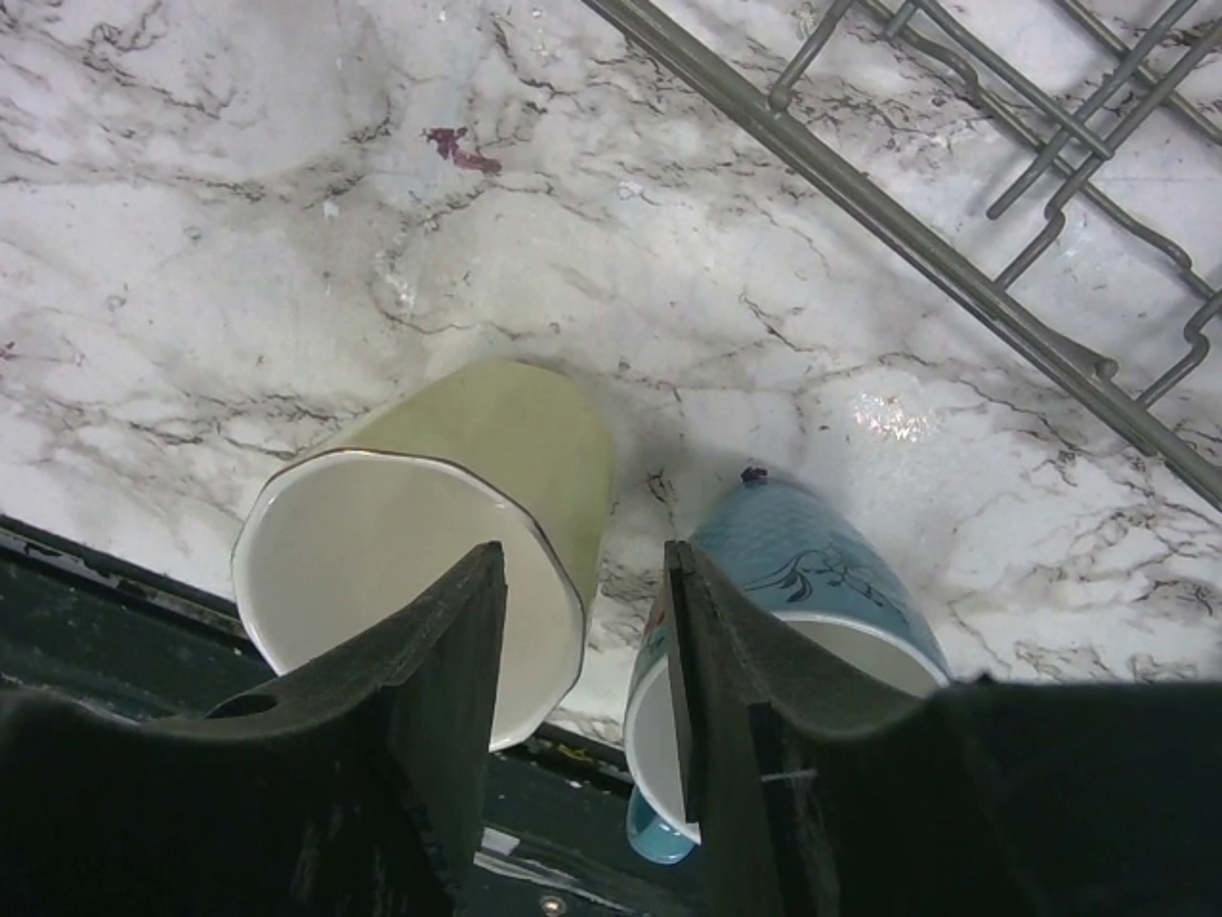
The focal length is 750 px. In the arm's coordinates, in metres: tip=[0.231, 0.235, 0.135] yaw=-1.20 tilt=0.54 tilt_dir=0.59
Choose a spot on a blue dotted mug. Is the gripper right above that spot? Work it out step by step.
Blue dotted mug: at (799, 562)
Going straight down, the gripper lands at: (645, 401)
Offset right in the picture ≈ 0.047 m
Offset up in the picture ≈ -0.018 m
Picture right, in the arm's axes = (cos(yaw), sin(yaw)) = (cos(-1.20), sin(-1.20)) = (0.362, -0.932)
Picture up, in the arm's axes = (-sin(yaw), cos(yaw)) = (0.932, 0.362)
Move = offset right × picture right + offset up × picture up = 0.047 × (0.362, -0.932) + (-0.018) × (0.932, 0.362) = (0.000, -0.050) m
New position = tip + move = (0.231, 0.235) + (0.000, -0.050) = (0.231, 0.185) m
Distance to move = √(0.000² + (-0.050)²) = 0.050 m
Lined up (within 0.02 m)? 0.050 ≥ 0.02, so no
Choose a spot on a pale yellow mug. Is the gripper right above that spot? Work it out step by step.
Pale yellow mug: at (499, 453)
Going straight down, the gripper lands at: (645, 401)
Offset right in the picture ≈ -0.023 m
Offset up in the picture ≈ 0.014 m (measured in the arm's xy plane; from this camera angle, the point appears below the landing spot)
Picture right, in the arm's axes = (cos(yaw), sin(yaw)) = (cos(-1.20), sin(-1.20)) = (0.362, -0.932)
Picture up, in the arm's axes = (-sin(yaw), cos(yaw)) = (0.932, 0.362)
Move = offset right × picture right + offset up × picture up = -0.023 × (0.362, -0.932) + 0.014 × (0.932, 0.362) = (0.005, 0.027) m
New position = tip + move = (0.231, 0.235) + (0.005, 0.027) = (0.236, 0.262) m
Distance to move = √(0.005² + 0.027²) = 0.027 m
Lined up (within 0.02 m)? 0.027 ≥ 0.02, so no
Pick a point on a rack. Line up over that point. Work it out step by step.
Rack: at (1066, 148)
Going straight down, the gripper lands at: (645, 401)
Offset right in the picture ≈ 0.122 m
Offset up in the picture ≈ 0.080 m
Picture right, in the arm's axes = (cos(yaw), sin(yaw)) = (cos(-1.20), sin(-1.20)) = (0.362, -0.932)
Picture up, in the arm's axes = (-sin(yaw), cos(yaw)) = (0.932, 0.362)
Move = offset right × picture right + offset up × picture up = 0.122 × (0.362, -0.932) + 0.080 × (0.932, 0.362) = (0.119, -0.085) m
New position = tip + move = (0.231, 0.235) + (0.119, -0.085) = (0.350, 0.150) m
Distance to move = √(0.119² + (-0.085)²) = 0.146 m
Lined up before the move (within 0.02 m)? 0.146 ≥ 0.02, so no
